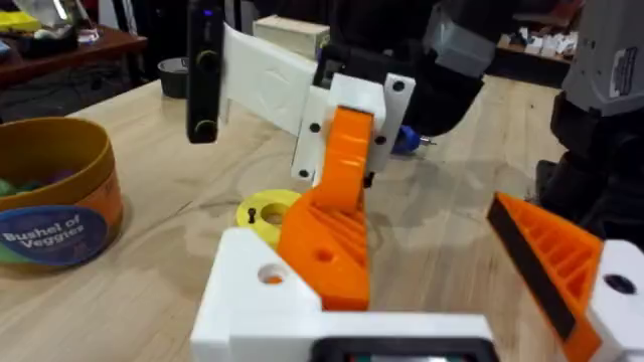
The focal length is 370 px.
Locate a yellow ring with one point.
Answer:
[266, 213]

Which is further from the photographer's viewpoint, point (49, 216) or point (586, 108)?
point (586, 108)

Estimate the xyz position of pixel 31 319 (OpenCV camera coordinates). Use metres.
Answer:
(-0.240, 0.112, 0.306)

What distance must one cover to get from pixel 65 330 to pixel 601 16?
52.7 cm

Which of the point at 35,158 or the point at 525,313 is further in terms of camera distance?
the point at 35,158

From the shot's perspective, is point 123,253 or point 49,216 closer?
point 49,216

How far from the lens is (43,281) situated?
1.104 feet

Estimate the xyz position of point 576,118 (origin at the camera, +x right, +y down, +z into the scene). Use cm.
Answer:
(26.0, -6.8, 37.1)

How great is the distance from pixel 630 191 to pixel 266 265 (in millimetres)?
400

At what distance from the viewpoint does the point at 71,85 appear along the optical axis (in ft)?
9.83

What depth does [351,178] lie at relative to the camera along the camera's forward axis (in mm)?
175

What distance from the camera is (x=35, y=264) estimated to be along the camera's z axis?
32.8 cm

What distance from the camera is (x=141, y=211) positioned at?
0.42 meters

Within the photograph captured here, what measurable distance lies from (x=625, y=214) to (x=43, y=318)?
1.820ft

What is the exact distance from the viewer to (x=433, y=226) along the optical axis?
430 mm

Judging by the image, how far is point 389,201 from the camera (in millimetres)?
464

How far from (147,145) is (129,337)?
31.8 centimetres

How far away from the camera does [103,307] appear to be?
0.32 metres
